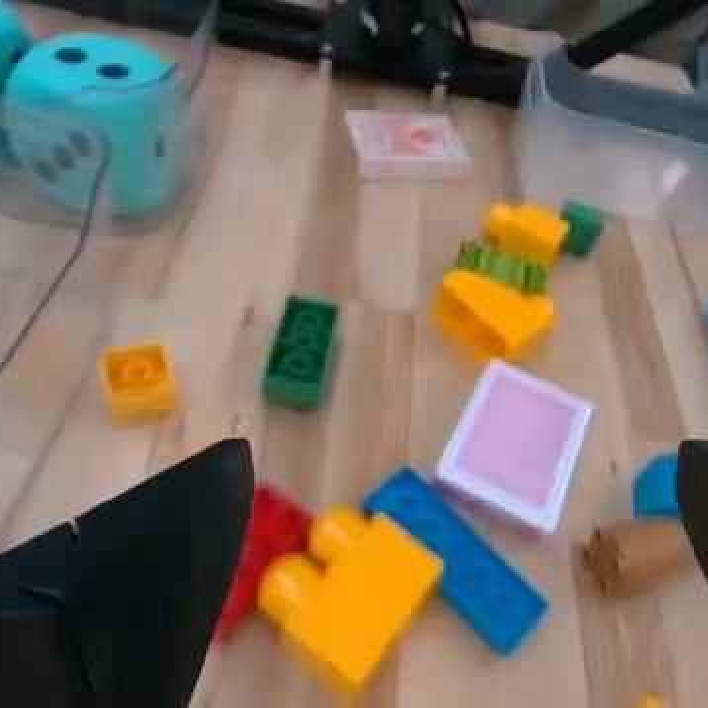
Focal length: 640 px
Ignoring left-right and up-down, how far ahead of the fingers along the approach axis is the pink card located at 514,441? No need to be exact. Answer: Approximately 21 cm
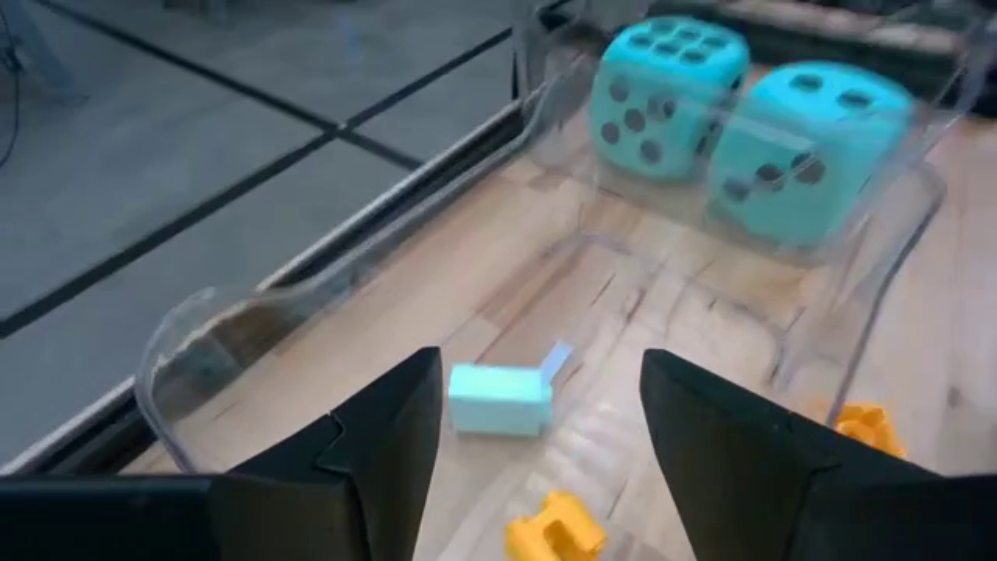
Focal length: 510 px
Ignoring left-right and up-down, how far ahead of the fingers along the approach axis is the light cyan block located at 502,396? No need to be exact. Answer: Approximately 8 cm
